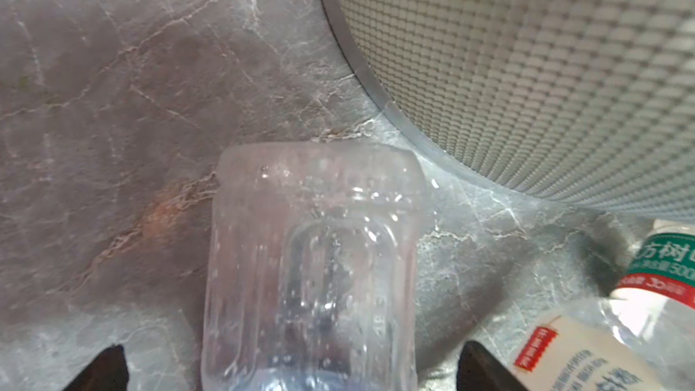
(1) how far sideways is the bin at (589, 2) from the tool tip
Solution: 5.6 cm right.
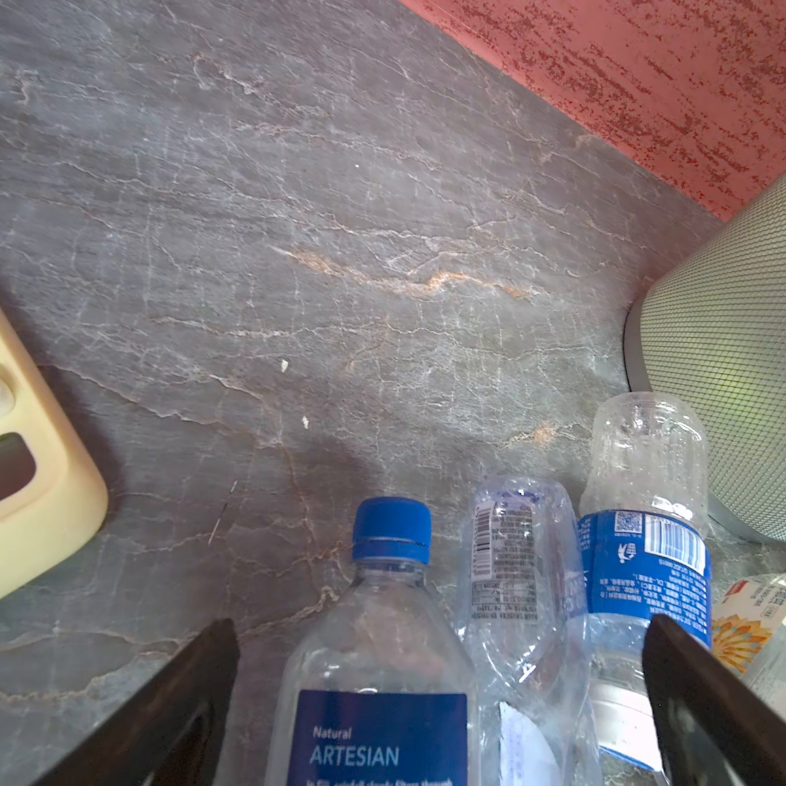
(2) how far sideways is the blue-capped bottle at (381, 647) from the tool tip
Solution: 1.7 cm left.
